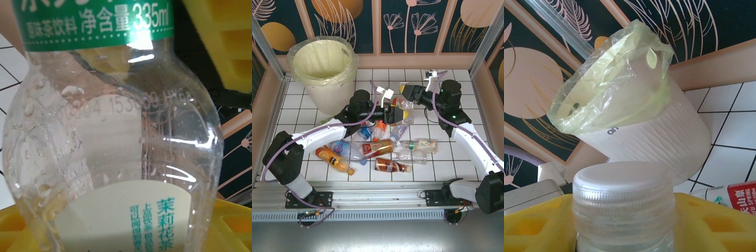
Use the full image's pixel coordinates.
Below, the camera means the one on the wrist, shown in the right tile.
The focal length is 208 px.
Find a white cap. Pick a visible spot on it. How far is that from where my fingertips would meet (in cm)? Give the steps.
Where the fingertips would meet: at (624, 204), depth ≈ 9.3 cm
White cap: at (622, 194), depth ≈ 7.2 cm
Ahead = object depth - fingertip depth = 7.2 - 9.3 = -2.1 cm
Right of the fingertips ≈ -0.1 cm
Down from the fingertips ≈ -1.1 cm
Total distance = sqrt(ahead^2 + right^2 + down^2) = sqrt((-2.1)^2 + (-0.1)^2 + (-1.1)^2) = 2.4 cm
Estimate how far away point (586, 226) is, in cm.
7.6
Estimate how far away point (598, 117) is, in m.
0.342
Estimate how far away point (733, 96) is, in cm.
54.0
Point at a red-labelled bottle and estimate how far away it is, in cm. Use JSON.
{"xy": [751, 197], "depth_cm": 30.3}
